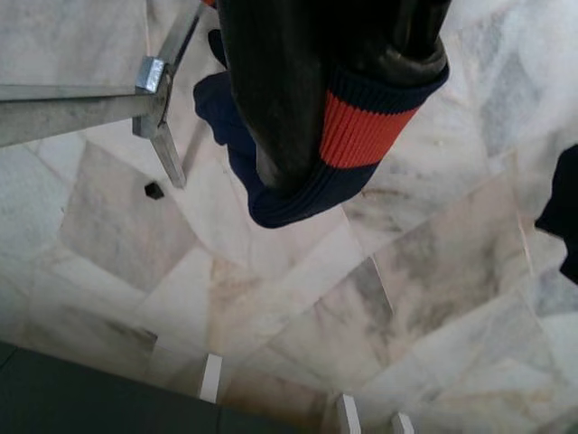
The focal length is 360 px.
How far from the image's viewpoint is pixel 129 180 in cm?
69.7

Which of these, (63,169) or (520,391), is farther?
(520,391)

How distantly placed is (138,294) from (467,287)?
77.3 cm

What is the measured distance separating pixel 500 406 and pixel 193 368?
89.9 centimetres

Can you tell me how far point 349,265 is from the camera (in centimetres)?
81.2

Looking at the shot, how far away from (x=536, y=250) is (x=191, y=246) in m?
0.80

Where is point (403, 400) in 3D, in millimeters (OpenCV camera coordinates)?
(319, 506, 996)

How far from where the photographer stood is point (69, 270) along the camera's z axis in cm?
77.3

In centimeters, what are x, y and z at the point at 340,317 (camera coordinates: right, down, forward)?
(12.3, 23.7, 86.6)

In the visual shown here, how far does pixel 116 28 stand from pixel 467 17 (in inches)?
23.40

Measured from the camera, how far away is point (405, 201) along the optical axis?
2.485ft

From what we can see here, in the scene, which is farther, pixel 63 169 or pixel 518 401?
pixel 518 401

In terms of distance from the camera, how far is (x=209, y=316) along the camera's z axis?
0.84 m

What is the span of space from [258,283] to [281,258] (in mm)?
82

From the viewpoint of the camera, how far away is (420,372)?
959mm

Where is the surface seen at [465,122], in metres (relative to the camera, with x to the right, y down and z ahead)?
(0.342, -0.188, 0.694)

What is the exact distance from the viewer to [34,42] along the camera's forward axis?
1.924ft

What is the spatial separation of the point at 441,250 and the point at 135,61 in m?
0.73

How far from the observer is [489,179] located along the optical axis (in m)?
0.75

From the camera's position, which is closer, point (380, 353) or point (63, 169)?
point (63, 169)

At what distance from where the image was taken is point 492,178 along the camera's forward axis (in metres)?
0.75
